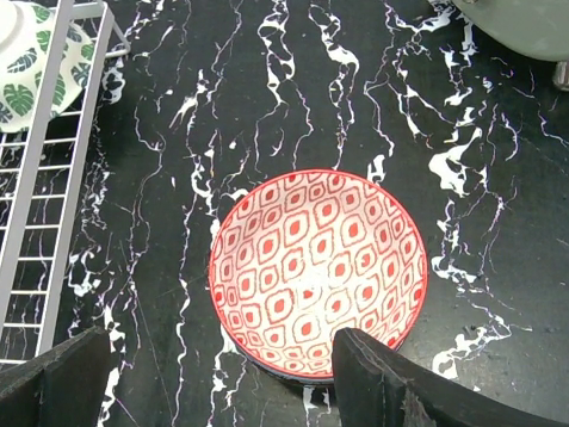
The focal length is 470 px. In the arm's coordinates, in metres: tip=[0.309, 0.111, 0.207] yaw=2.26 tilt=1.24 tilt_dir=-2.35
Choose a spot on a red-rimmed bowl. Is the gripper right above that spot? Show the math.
Red-rimmed bowl: pixel (319, 254)
Where the gripper would land: (304, 397)
Error right in the picture ≈ 0.020 m
Error up in the picture ≈ 0.084 m
Picture right, in the arm's axes = (cos(yaw), sin(yaw)) = (cos(2.26), sin(2.26)) = (-0.636, 0.772)
Picture up, in the arm's axes = (-sin(yaw), cos(yaw)) = (-0.772, -0.636)
Move = error right × picture right + error up × picture up = 0.020 × (-0.636, 0.772) + 0.084 × (-0.772, -0.636) = (-0.078, -0.038) m
Goal = tip + move = (0.309, 0.111) + (-0.078, -0.038) = (0.231, 0.073) m
Length of the move = √((-0.078)² + (-0.038)²) = 0.087 m
Lined up (within 0.02 m)? 0.087 ≥ 0.02, so no
